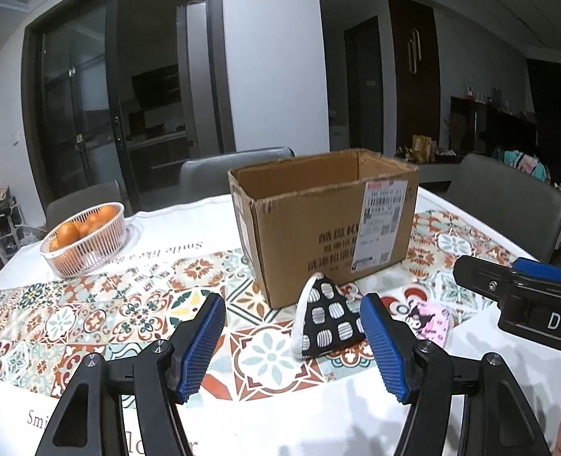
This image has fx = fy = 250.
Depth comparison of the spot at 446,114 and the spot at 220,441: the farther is the spot at 446,114.
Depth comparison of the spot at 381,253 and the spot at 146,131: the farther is the spot at 146,131.
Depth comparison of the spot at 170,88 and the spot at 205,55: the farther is the spot at 170,88.
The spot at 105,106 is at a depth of 1.19 m.
